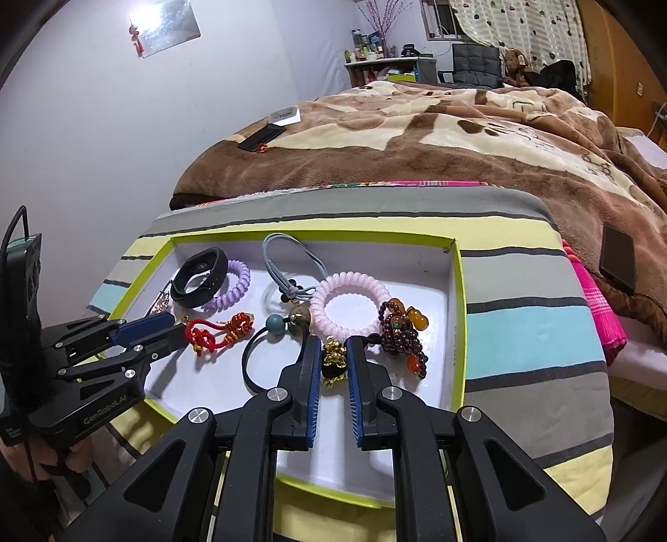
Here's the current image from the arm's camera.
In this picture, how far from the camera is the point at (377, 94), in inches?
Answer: 37.7 inches.
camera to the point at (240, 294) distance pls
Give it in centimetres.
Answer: 19.5 centimetres.
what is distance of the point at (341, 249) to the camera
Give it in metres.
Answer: 0.182 metres.
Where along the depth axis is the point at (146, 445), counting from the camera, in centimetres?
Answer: 11.9 centimetres.
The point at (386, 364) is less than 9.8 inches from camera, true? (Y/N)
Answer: Y.
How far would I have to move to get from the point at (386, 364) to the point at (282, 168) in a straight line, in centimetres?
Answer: 50.1 centimetres.
